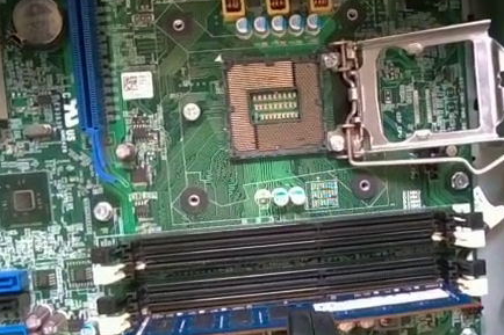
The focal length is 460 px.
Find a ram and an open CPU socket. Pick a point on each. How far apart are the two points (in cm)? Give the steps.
Ram: at (208, 320), depth ≈ 18.1 cm
Open CPU socket: at (267, 107), depth ≈ 19.7 cm
Difference in the image plane ≈ 9.0 cm
Depth difference = 19.7 - 18.1 = 1.6 cm
Distance = √(difference in the image plane² + depth difference²) = √(9.0² + 1.6²) = 9.1 cm
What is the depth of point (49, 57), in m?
0.191
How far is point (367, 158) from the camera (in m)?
0.201
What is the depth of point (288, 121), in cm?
19.8
